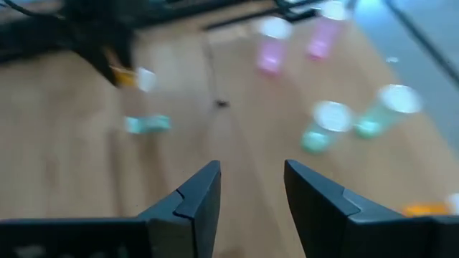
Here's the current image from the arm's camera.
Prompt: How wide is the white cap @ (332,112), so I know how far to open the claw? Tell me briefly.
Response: Approximately 29 millimeters.

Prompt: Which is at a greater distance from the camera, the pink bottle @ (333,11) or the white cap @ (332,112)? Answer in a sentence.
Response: The farther one is the pink bottle.

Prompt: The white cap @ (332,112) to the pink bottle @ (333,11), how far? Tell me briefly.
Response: approx 116 millimeters

